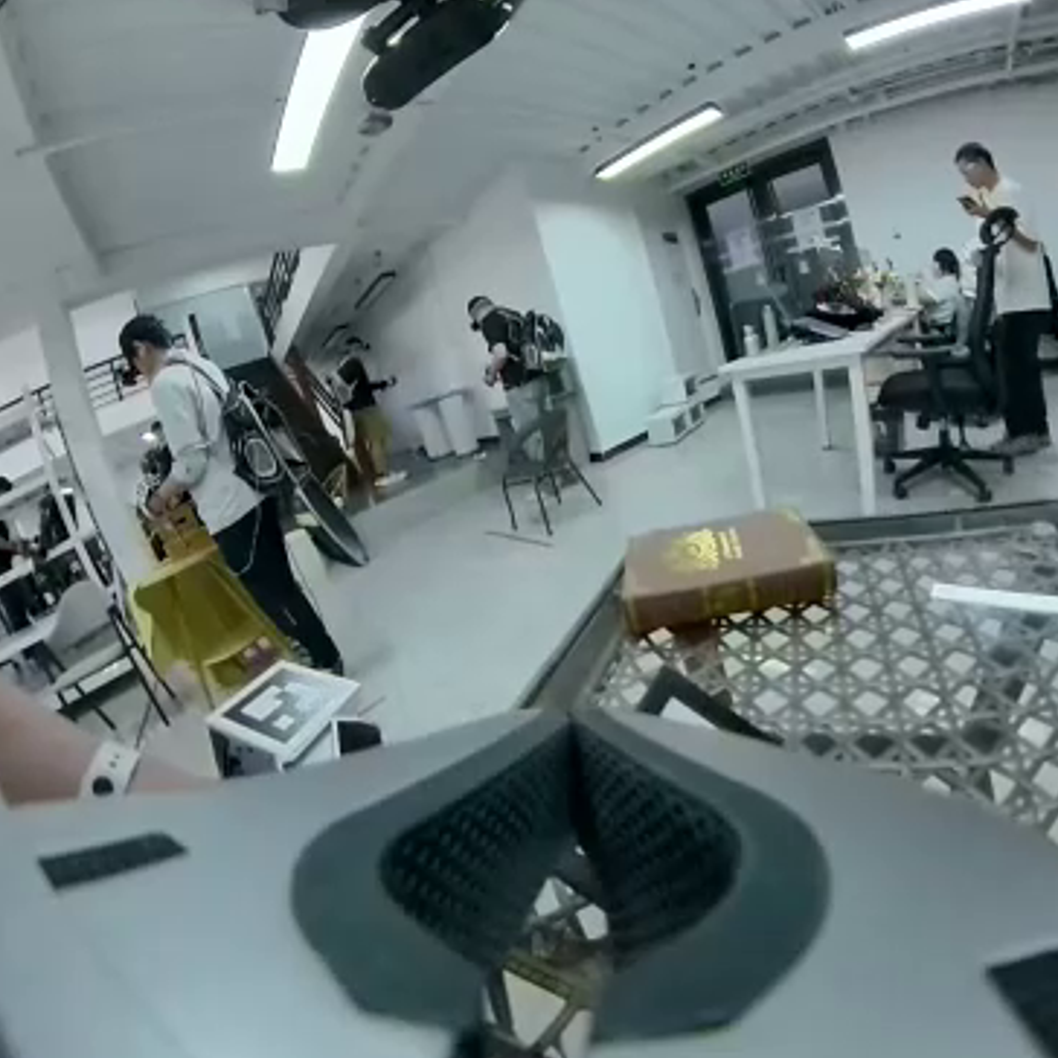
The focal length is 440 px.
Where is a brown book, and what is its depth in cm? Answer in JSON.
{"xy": [728, 574], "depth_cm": 43.4}
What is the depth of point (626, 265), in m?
4.110
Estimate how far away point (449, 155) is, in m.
2.969
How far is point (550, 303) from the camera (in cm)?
360.6
